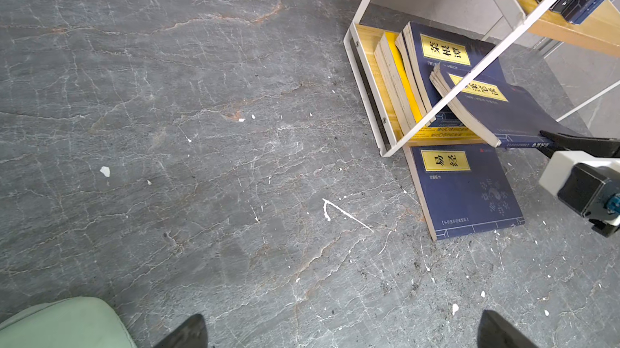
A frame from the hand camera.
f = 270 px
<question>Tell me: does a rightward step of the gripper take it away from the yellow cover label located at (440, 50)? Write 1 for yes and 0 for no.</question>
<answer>0</answer>
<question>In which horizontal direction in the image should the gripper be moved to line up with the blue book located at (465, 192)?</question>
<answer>Right.</answer>
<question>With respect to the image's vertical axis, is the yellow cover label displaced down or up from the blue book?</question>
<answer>Up.</answer>
